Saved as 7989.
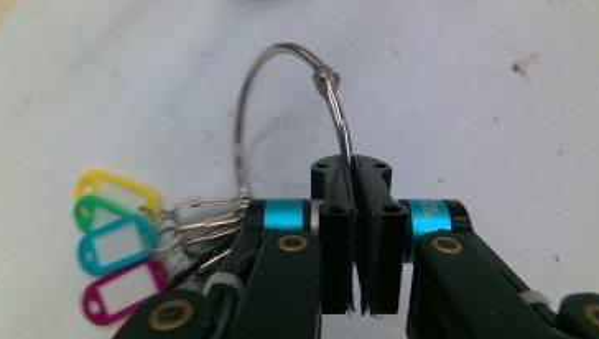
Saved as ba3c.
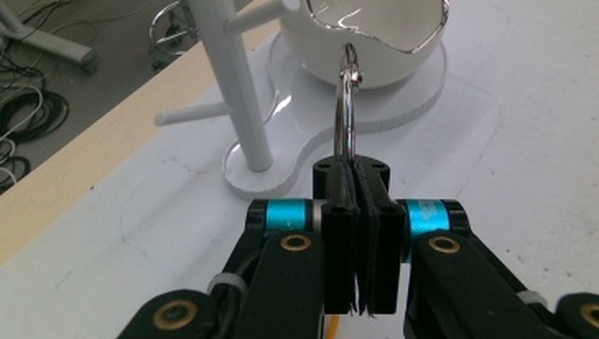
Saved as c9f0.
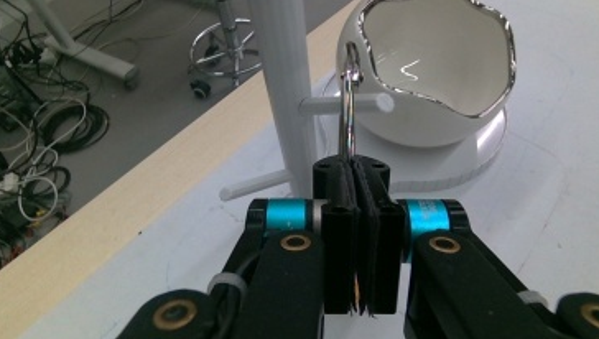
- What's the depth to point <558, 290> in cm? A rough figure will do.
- 23 centimeters
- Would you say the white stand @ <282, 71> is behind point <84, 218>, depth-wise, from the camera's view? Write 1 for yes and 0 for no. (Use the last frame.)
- 0
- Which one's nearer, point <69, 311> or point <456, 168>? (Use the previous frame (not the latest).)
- Point <69, 311>
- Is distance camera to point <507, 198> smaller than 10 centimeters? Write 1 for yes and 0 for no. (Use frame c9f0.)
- 0
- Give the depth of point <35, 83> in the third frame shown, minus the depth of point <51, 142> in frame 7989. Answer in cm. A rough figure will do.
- 119 centimeters
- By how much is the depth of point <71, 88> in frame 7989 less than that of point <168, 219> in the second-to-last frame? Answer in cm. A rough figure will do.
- 8 centimeters
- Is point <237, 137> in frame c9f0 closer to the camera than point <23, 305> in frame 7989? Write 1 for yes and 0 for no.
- 0
